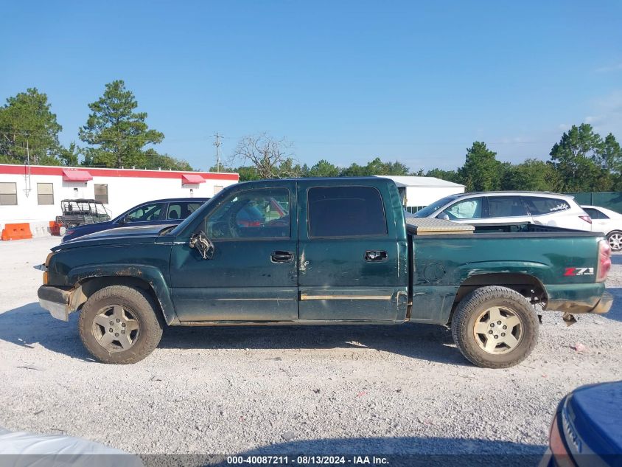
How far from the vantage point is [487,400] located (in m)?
3.93

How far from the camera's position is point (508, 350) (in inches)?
182

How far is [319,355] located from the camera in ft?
16.6

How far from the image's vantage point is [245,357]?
198 inches

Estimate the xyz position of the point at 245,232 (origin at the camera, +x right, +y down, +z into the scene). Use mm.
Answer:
(-671, -15, 4797)

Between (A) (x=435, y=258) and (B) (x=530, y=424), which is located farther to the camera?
(A) (x=435, y=258)

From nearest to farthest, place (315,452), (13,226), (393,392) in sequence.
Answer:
1. (315,452)
2. (393,392)
3. (13,226)

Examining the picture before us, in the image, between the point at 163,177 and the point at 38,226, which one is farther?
the point at 163,177

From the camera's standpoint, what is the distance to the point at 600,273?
4630 mm

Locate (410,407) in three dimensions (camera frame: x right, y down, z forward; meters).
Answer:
(0.82, 1.43, 3.84)

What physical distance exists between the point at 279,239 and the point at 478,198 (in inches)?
288

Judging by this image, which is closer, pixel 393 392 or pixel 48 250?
pixel 393 392

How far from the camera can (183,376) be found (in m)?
4.53

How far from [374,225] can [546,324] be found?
3105mm

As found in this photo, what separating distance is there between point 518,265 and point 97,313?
428 cm

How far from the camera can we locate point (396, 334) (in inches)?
228

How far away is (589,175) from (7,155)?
2308 inches

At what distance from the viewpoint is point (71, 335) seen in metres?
5.87

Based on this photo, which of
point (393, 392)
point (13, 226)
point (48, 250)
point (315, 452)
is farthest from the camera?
point (13, 226)

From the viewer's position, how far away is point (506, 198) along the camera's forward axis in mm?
10668

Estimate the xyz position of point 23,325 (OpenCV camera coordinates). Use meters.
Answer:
(-3.89, 1.25, 6.32)

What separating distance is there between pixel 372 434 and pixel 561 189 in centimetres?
4857

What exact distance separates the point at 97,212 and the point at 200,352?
67.9 ft
